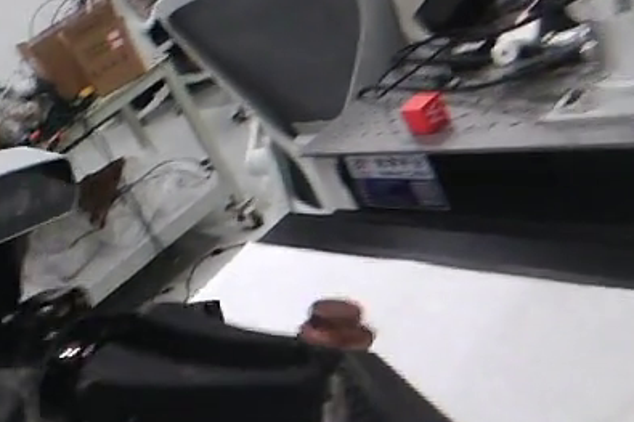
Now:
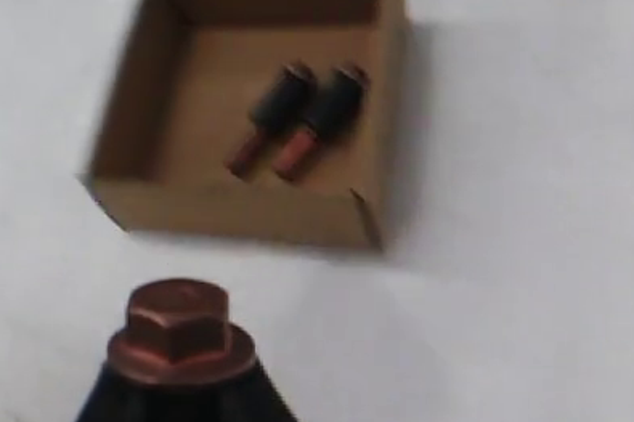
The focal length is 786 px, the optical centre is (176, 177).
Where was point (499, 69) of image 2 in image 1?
out of view
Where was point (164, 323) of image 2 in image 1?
moved
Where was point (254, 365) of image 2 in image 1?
on the gripper
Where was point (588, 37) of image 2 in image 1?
out of view
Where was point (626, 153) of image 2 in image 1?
out of view
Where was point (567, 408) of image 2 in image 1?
out of view
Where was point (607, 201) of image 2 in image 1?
out of view
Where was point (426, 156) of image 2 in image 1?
out of view
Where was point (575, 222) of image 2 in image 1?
out of view
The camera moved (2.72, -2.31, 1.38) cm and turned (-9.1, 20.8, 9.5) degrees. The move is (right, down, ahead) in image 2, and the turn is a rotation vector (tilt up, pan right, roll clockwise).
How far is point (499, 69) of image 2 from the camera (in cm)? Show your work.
Match in image 1: out of view, so can't triangulate
Depth by eye ≈ 53.5 cm
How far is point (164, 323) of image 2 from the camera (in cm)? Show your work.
Match in image 1: it moved, so can't triangulate
Depth by eye ≈ 10.1 cm
